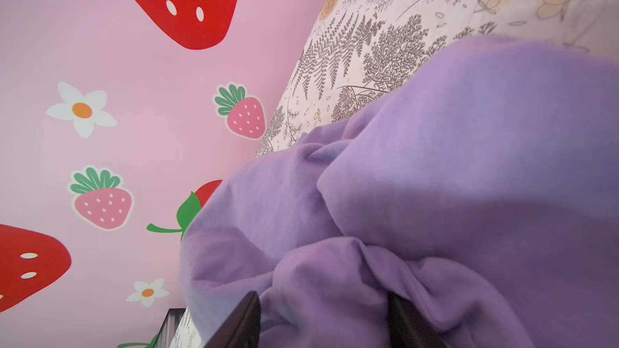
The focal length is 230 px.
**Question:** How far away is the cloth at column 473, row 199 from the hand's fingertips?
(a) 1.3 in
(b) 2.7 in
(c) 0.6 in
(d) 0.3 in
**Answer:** (b) 2.7 in

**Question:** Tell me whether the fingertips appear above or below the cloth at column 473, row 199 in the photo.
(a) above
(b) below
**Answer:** (b) below

